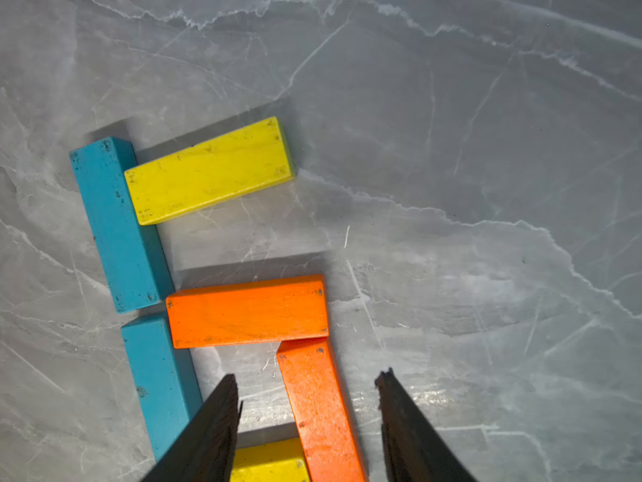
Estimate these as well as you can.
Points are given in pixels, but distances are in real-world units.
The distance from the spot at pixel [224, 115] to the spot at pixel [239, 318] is 107 mm.
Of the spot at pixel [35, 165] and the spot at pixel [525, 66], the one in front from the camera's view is the spot at pixel [525, 66].
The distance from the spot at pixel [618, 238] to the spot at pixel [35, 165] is 336 mm.
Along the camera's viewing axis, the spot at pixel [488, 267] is 148 mm out.
